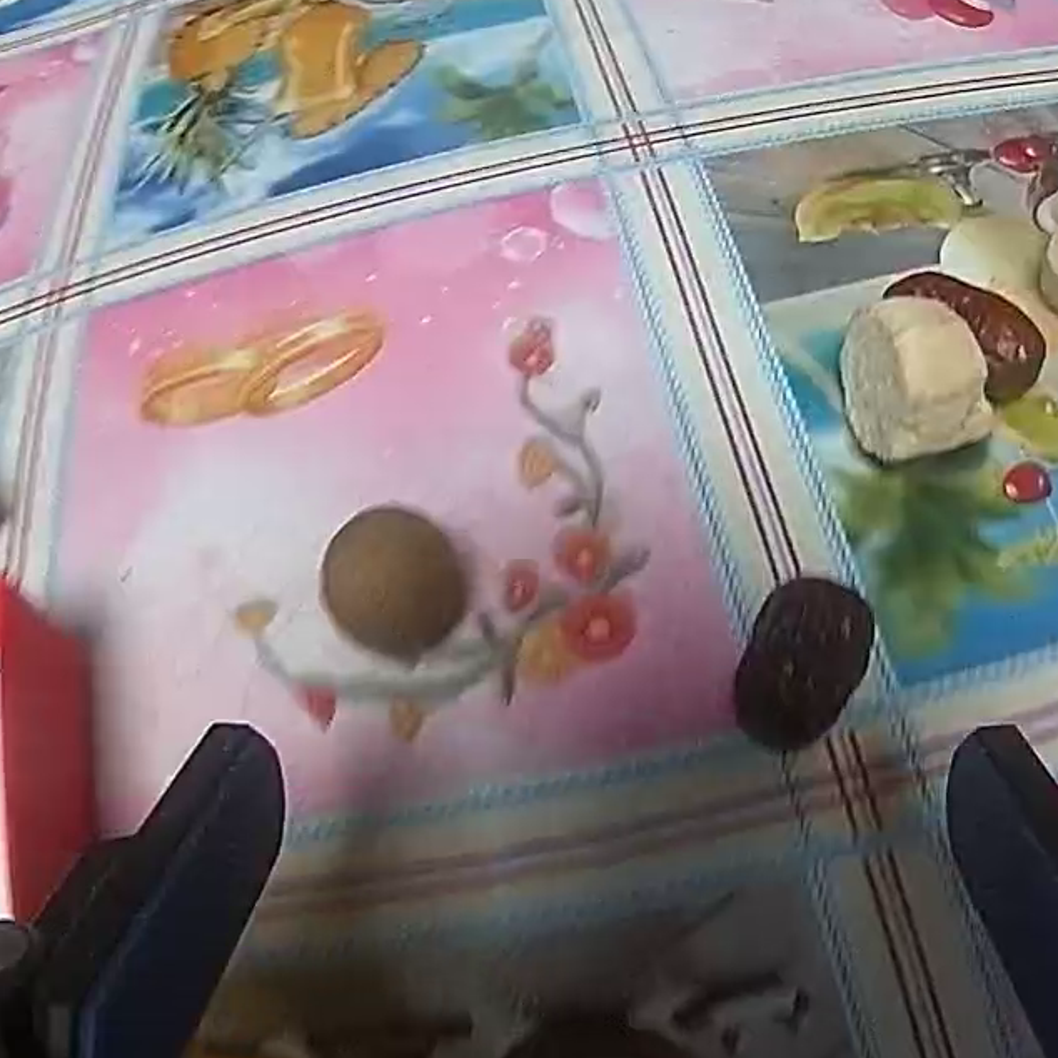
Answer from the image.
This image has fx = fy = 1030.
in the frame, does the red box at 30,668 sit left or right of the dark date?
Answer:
left
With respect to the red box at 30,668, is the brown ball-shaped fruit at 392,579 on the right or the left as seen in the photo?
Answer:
right
